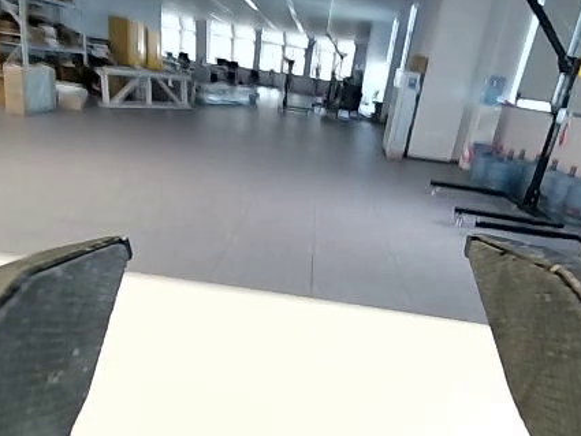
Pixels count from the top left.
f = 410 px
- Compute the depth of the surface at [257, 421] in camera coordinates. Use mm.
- 311 millimeters.
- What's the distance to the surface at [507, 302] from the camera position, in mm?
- 83 millimeters.
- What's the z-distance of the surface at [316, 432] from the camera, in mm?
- 309 millimeters.
